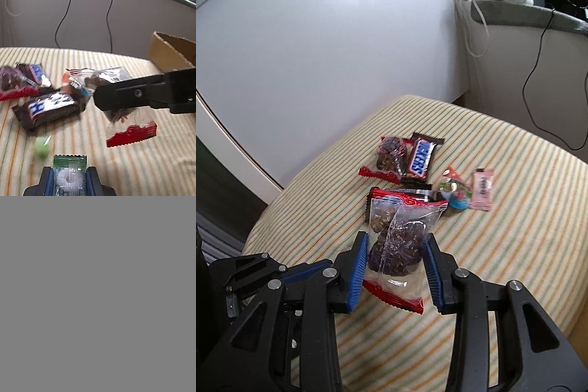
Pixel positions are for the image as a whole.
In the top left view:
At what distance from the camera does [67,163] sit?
0.385ft

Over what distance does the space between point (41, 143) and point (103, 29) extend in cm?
56.6

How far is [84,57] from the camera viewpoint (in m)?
0.33

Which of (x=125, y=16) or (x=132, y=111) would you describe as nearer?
(x=132, y=111)

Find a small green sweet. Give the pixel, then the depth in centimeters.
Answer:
[42, 149], 15.3 centimeters

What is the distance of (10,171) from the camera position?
0.13 metres

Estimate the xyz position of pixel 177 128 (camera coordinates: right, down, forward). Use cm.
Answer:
(11.0, 3.8, 22.5)

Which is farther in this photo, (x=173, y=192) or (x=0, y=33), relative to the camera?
(x=0, y=33)

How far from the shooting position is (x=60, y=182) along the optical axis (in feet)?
0.33

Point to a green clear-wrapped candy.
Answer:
(69, 186)

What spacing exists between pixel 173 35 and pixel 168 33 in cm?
2.2

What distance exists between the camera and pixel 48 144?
162mm

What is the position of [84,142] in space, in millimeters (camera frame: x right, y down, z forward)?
(-13, 45, 174)

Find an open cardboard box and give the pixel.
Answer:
(184, 55)

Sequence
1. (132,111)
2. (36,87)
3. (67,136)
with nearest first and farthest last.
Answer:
(132,111), (67,136), (36,87)

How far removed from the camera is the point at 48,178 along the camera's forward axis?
0.09 metres

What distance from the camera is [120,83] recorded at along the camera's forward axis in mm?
120

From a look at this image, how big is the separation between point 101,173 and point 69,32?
0.56m

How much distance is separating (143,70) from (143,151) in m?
0.20

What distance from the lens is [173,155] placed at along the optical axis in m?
0.18
